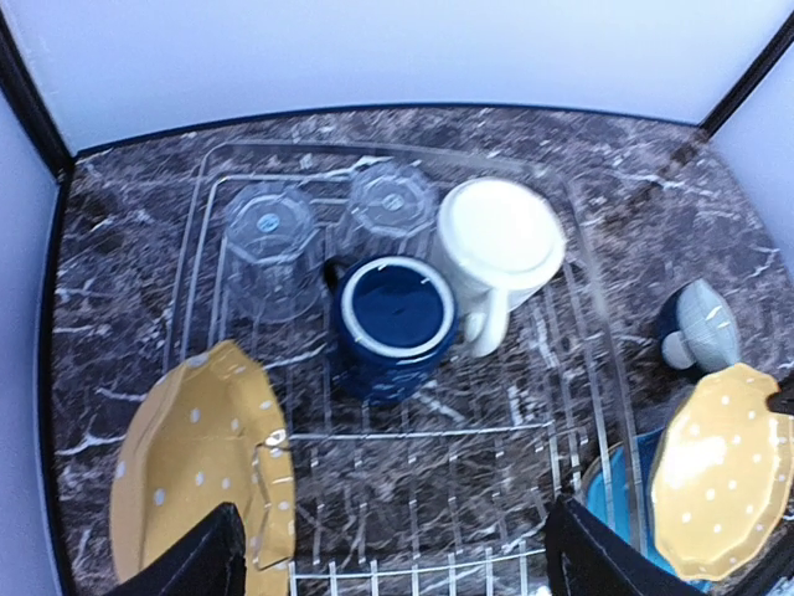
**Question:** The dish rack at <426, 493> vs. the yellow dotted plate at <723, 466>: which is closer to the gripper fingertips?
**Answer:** The dish rack

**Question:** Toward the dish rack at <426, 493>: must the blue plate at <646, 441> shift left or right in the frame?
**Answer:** Left

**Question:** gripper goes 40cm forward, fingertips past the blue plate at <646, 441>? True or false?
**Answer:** True

